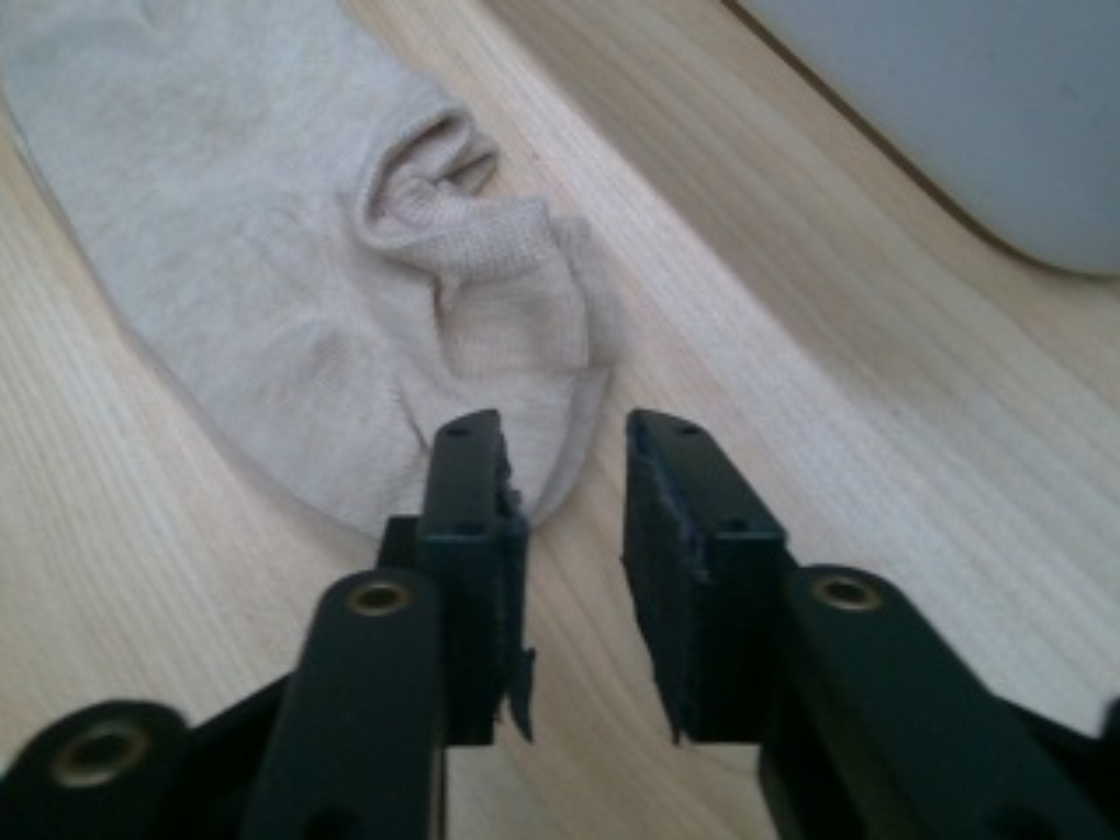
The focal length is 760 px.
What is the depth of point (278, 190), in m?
0.175
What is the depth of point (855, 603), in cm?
6.8
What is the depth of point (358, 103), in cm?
18.0
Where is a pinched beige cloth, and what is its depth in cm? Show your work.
Pixel: (358, 302)
Endpoints: (166, 365), (438, 93)
Size in pixels = sqrt((438 - 166)**2 + (365 - 93)**2) = 385 px
Real size ~ 8.5 cm
Distance from the camera = focal length * real size / size in pixels = 760 * 8.5 / 385 = 16.8 cm
